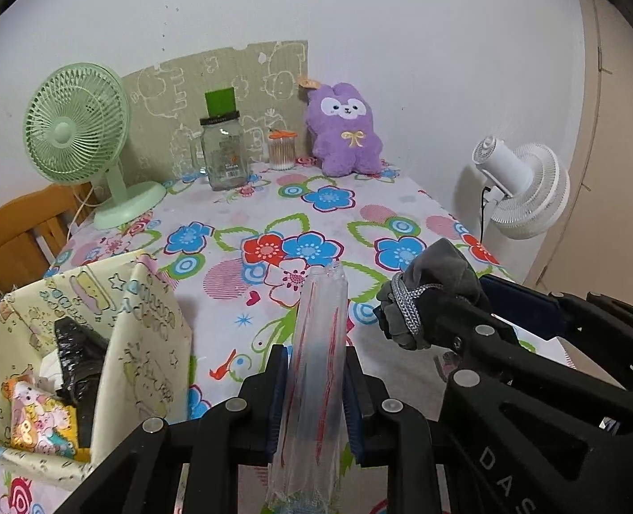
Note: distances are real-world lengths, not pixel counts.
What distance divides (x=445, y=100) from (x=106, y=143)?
0.74 meters

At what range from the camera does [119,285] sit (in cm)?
16.4

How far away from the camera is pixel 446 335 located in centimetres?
9.4

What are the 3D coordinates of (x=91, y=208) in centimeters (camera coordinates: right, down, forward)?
(-54.4, -13.5, 49.5)

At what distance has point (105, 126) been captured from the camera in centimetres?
28.9

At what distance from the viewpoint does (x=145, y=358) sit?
122 mm

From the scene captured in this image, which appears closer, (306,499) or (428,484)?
(428,484)

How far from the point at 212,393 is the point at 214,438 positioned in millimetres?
143

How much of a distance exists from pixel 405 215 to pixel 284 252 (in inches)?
7.32

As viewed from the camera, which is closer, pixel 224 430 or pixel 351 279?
pixel 224 430

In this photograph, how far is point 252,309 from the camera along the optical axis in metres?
0.25

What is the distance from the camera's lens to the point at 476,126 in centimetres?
62.6

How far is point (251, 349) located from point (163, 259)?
7.62 inches

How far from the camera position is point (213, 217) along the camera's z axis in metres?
0.39

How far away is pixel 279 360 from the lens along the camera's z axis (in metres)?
0.10

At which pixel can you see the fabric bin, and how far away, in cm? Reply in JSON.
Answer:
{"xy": [147, 328], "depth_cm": 13.5}

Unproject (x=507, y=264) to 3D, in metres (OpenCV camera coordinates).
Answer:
(0.877, 0.015, 1.040)

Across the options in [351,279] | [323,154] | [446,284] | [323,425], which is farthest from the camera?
[323,154]
